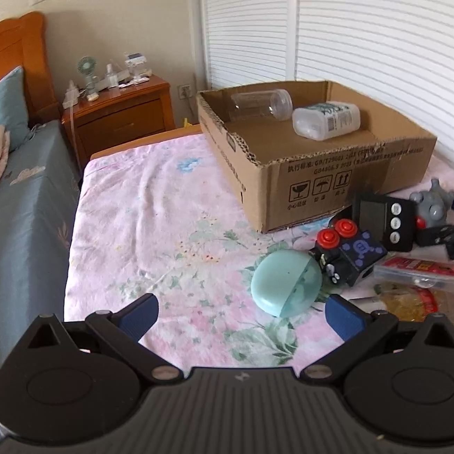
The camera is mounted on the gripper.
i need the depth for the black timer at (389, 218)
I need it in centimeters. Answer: Approximately 22.1 cm.
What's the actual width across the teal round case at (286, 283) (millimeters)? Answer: Approximately 50 mm.
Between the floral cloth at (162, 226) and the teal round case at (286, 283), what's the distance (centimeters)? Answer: Approximately 14.1 cm.
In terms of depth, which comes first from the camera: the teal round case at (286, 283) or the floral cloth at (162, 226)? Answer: The teal round case.
